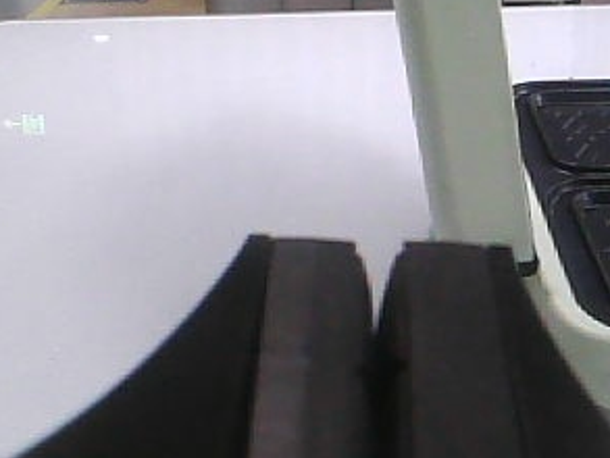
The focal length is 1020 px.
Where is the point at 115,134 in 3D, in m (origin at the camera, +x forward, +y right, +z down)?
(0.694, -0.127, -0.064)

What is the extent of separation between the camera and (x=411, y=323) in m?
0.099

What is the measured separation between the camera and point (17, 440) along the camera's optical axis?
1.401 ft

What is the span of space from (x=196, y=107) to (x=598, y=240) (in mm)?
376

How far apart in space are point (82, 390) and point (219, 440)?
38.3 centimetres

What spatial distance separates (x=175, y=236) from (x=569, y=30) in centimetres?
43.8

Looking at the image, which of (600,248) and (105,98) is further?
(105,98)

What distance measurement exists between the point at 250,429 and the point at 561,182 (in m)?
0.398

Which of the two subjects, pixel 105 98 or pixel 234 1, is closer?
pixel 105 98

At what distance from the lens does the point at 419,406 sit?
8.7 centimetres

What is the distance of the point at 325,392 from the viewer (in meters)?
0.092

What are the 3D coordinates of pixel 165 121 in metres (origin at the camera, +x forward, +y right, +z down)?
(0.707, -0.096, -0.074)

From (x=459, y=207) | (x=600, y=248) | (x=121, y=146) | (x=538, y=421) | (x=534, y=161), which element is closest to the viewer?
(x=538, y=421)

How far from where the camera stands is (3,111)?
74.1 cm

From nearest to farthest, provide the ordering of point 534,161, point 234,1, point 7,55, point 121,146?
point 534,161, point 121,146, point 7,55, point 234,1

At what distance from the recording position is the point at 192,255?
0.547 meters

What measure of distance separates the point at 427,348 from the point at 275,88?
26.31 inches

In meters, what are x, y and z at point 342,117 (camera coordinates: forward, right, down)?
(0.699, 0.025, -0.076)

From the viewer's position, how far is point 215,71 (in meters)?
0.790

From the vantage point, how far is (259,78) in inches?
30.57

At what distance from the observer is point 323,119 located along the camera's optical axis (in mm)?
697

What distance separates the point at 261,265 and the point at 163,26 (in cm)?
82.8

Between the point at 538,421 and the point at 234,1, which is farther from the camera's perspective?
the point at 234,1
